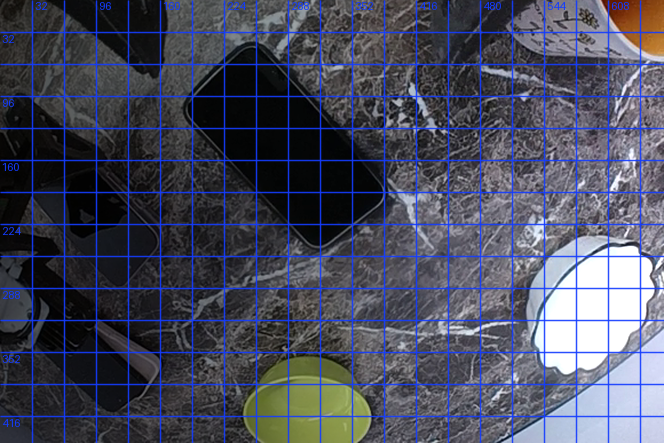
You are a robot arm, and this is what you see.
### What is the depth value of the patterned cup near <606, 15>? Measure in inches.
5 inches.

